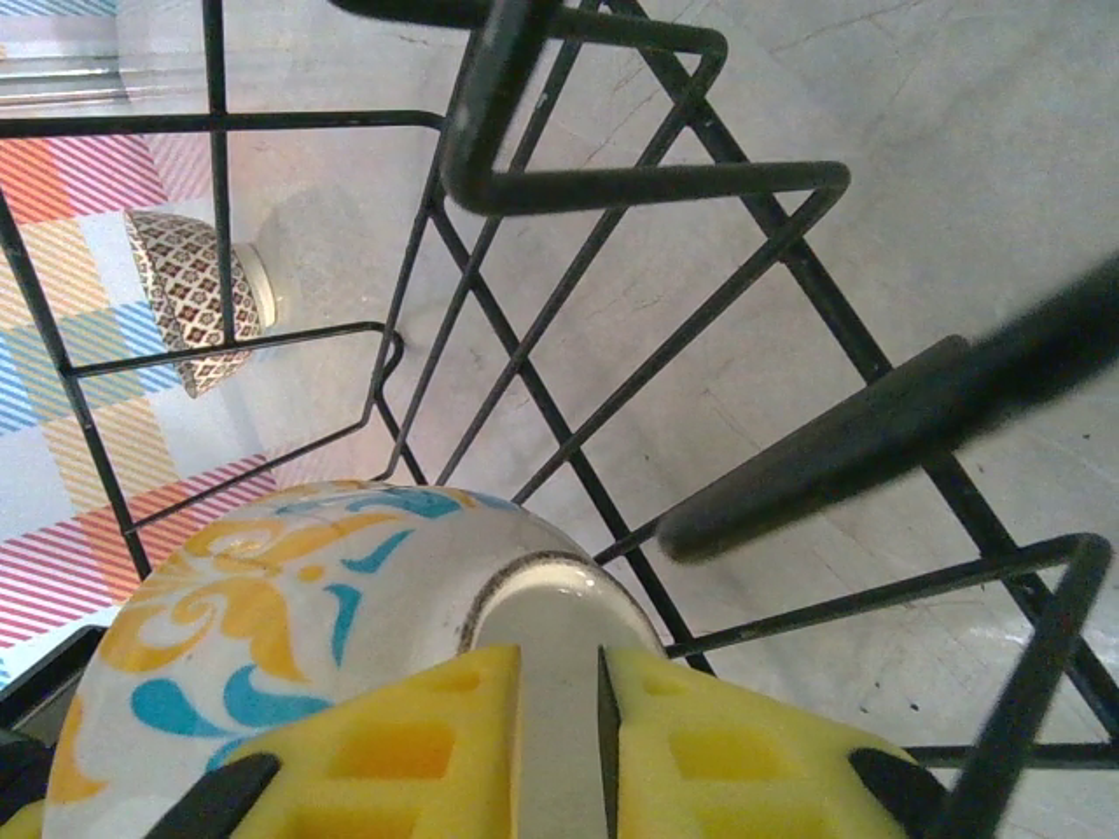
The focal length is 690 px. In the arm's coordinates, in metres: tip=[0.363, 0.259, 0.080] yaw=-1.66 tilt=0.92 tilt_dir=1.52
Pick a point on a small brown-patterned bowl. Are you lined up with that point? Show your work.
Small brown-patterned bowl: pixel (193, 298)
Going straight down, the gripper lands at: (853, 499)
Offset right in the picture ≈ -0.365 m
Offset up in the picture ≈ -0.040 m (as if seen from straight overhead; perspective puts the point's pixel above the landing spot)
Picture right, in the arm's axes = (cos(yaw), sin(yaw)) = (cos(-1.66), sin(-1.66)) = (-0.089, -0.996)
Picture up, in the arm's axes = (-sin(yaw), cos(yaw)) = (0.996, -0.089)
Move = offset right * picture right + offset up * picture up = -0.365 * (-0.089, -0.996) + (-0.040) * (0.996, -0.089) = (-0.007, 0.367) m
Target = tip + move = (0.363, 0.259) + (-0.007, 0.367) = (0.356, 0.626) m
Length of the move = sqrt((-0.007)^2 + 0.367^2) = 0.367 m
Lined up (within 0.02 m)? 0.367 >= 0.02, so no
